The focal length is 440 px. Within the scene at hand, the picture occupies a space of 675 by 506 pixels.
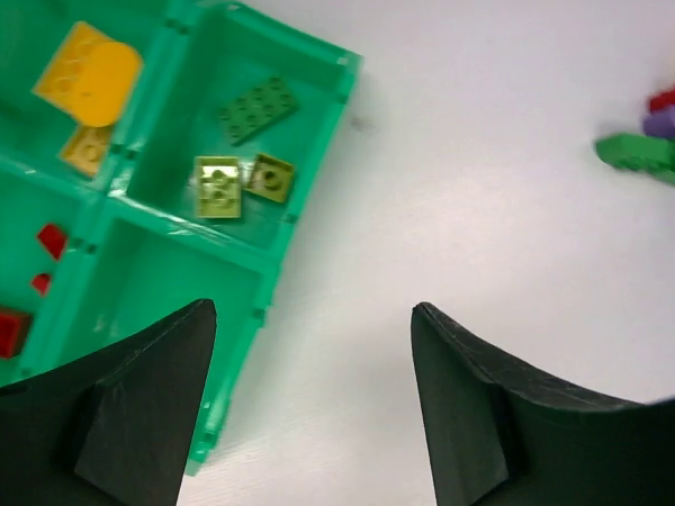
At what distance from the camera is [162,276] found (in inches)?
13.72

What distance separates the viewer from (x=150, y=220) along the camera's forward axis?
0.271 meters

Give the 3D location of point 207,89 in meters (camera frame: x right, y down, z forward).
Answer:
(-0.105, -0.133, 0.354)

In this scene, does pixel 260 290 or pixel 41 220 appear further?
pixel 41 220

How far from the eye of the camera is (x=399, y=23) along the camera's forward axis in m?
0.383

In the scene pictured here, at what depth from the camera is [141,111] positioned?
277 millimetres

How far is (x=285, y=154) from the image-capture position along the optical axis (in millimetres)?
365

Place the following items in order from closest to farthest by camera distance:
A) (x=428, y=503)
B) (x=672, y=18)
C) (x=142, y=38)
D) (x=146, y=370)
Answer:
(x=146, y=370) < (x=142, y=38) < (x=428, y=503) < (x=672, y=18)

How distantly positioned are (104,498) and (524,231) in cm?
38.7

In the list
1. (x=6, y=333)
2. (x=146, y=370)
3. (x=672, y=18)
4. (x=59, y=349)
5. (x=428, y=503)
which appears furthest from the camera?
(x=672, y=18)

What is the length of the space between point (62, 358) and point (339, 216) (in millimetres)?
227

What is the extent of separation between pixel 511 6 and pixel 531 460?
1.436 ft

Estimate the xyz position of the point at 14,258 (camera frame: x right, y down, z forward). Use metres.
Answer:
(-0.253, 0.004, 0.334)

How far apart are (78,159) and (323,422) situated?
0.949ft

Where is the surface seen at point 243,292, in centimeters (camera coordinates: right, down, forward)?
(-7.6, 3.2, 35.6)

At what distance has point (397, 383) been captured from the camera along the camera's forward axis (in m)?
0.380

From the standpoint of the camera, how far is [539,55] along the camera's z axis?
400 millimetres

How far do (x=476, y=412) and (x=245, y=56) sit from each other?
35.0cm

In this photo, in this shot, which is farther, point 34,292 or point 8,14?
point 34,292

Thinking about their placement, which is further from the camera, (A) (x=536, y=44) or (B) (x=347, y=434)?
(A) (x=536, y=44)

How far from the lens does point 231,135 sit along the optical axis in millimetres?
353

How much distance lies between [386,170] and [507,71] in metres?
0.144

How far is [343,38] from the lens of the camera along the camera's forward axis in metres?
0.377
